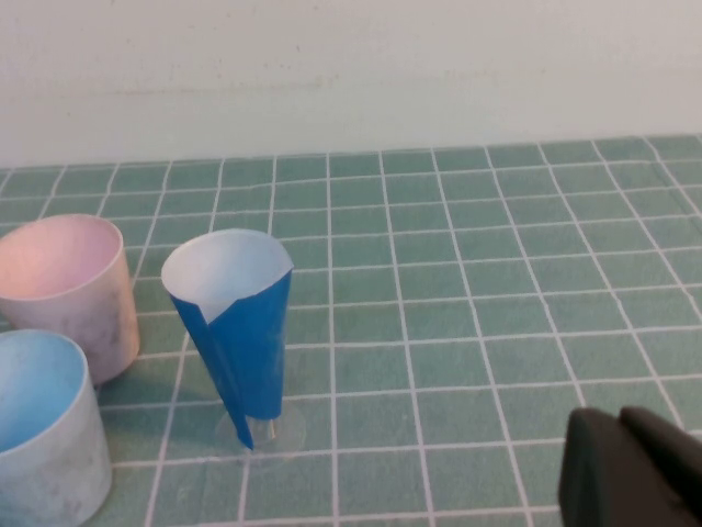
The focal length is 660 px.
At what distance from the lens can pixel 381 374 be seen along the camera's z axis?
15.87 inches

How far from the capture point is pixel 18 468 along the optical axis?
0.947ft

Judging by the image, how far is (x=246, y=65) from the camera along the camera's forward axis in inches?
21.63

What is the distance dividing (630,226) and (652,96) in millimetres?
155

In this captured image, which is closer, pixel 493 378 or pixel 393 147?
pixel 493 378

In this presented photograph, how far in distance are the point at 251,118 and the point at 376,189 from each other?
131mm

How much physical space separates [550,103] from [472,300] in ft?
0.776

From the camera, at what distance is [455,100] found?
580 mm

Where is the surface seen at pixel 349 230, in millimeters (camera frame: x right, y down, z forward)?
(5, -34, 509)

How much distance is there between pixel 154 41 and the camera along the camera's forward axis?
533 millimetres

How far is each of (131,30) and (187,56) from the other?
0.150 ft

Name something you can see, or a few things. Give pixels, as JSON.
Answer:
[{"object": "pink cup", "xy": [65, 290]}, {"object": "light blue cup", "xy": [43, 422]}]

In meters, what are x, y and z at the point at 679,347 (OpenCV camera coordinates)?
(0.211, 0.046, 0.419)

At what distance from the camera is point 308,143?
60.1 centimetres

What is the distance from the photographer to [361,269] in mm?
475

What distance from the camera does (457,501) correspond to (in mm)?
342

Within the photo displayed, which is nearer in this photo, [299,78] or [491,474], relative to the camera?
[491,474]

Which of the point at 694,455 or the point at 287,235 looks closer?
the point at 694,455
